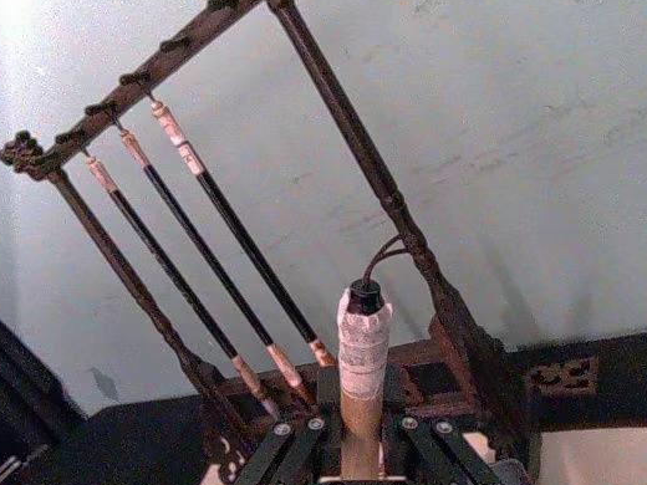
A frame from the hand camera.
How much further away from here is the spot at pixel (581, 366) than the handle at pixel (363, 350)? Answer in a sentence. The spot at pixel (581, 366) is farther from the camera than the handle at pixel (363, 350) by 23.8 centimetres.
how much further back is the spot at pixel (209, 240) compared to the spot at pixel (602, 76)
Answer in a sentence. Along the depth axis, the spot at pixel (209, 240) lies beyond the spot at pixel (602, 76) by 24.6 centimetres.
How far off is the spot at pixel (581, 366) from the handle at pixel (363, 350)? Answer in a sentence. The Euclidean distance from the handle at pixel (363, 350) to the spot at pixel (581, 366) measures 30.8 centimetres.
Are the camera and the spot at pixel (372, 148) separated by more than 55 centimetres? no
